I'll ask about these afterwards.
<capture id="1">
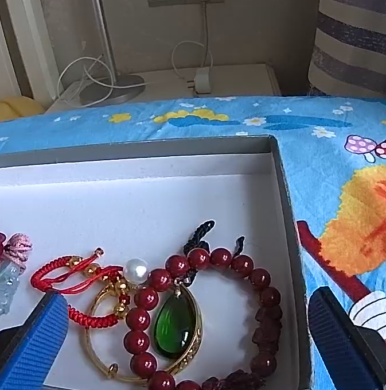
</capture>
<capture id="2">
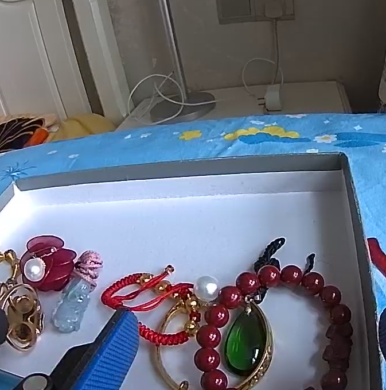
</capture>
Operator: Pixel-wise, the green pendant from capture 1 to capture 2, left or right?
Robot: right
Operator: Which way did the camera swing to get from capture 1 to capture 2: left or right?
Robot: left
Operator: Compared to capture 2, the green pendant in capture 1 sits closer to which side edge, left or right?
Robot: left
